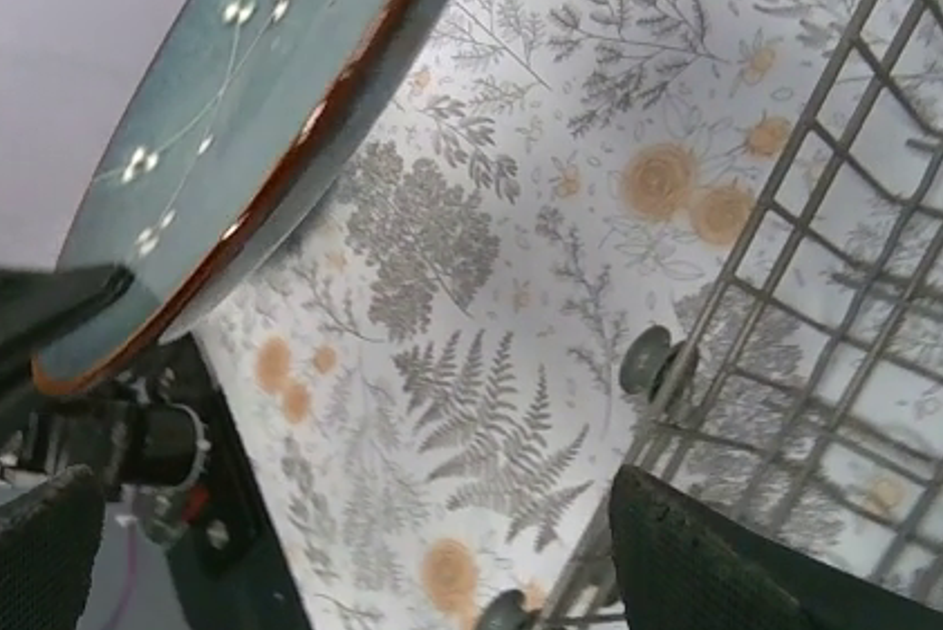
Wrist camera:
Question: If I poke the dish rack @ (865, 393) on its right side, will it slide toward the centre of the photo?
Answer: yes

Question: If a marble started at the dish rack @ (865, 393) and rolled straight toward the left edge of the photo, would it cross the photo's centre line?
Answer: yes

